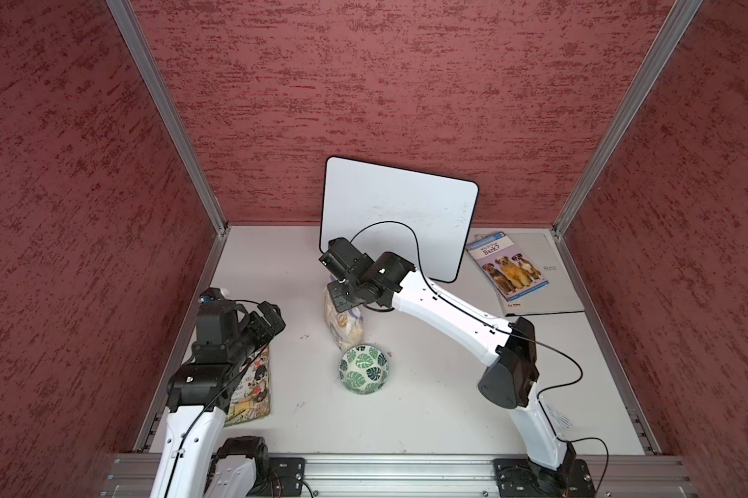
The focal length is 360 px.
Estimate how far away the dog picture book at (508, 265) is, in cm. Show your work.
Actual size ≈ 21.4 cm
Opposite edges: (487, 238), (528, 292)
Size in the image = √((528 − 487)² + (292 − 238)²) = 68 px
Depth = focal length × actual size / size in the image = 360 × 21.4 / 68 = 113.3 cm
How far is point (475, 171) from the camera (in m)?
1.104
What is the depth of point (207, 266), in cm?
118.3
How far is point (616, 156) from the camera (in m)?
1.005
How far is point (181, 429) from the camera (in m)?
0.462
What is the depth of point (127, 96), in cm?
80.7
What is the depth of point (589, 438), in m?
0.668
